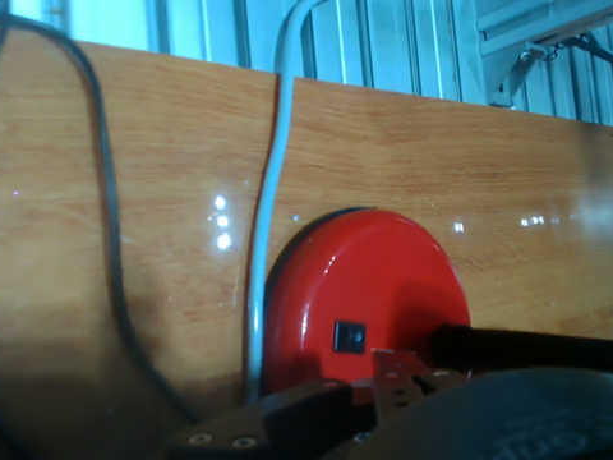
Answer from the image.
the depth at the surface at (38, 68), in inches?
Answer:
8.7 inches
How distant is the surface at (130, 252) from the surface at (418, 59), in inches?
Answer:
9.3 inches
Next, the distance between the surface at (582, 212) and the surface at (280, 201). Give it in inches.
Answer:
12.9 inches
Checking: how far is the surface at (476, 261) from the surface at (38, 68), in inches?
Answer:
11.5 inches
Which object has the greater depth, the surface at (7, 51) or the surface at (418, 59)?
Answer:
the surface at (418, 59)
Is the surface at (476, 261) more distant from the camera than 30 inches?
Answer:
no
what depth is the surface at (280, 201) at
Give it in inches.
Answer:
11.4 inches
